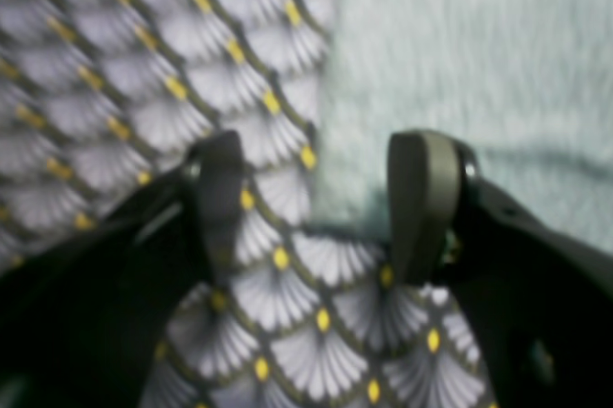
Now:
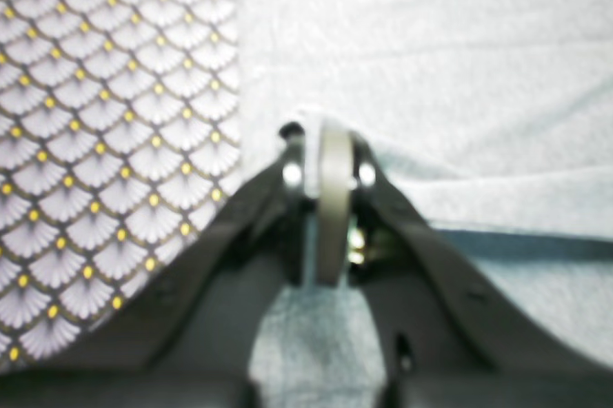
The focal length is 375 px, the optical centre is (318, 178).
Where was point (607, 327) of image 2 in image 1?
out of view
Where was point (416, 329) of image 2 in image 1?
on the gripper
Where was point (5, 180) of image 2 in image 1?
out of view
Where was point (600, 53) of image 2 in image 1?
out of view
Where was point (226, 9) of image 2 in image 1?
out of view
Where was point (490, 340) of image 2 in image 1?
on the gripper
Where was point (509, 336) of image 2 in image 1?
on the gripper
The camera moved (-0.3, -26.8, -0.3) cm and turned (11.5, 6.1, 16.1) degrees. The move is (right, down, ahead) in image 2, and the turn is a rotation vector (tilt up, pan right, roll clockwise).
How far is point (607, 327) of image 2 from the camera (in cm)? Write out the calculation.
Same point in image 1: out of view, so can't triangulate
Depth ~ 20.2 cm
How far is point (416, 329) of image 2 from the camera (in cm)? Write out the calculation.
Same point in image 1: it moves with the camera, so can't triangulate
Depth ~ 7.2 cm
